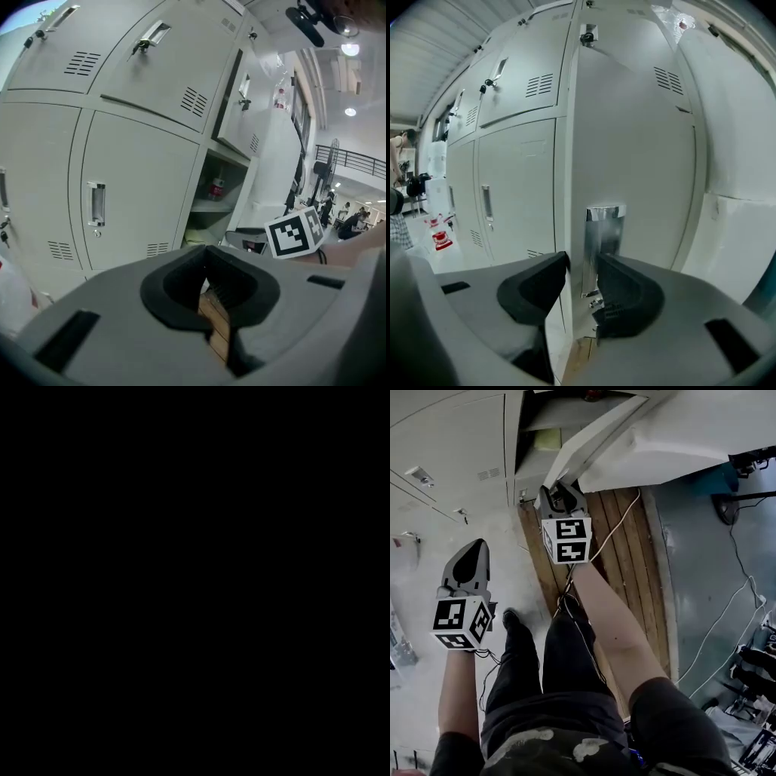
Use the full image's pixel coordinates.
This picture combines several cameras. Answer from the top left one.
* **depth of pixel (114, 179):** 23.4 cm
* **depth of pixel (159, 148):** 26.0 cm
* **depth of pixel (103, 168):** 21.5 cm
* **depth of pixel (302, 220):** 11.6 cm
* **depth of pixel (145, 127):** 22.9 cm
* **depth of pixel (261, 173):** 48.1 cm
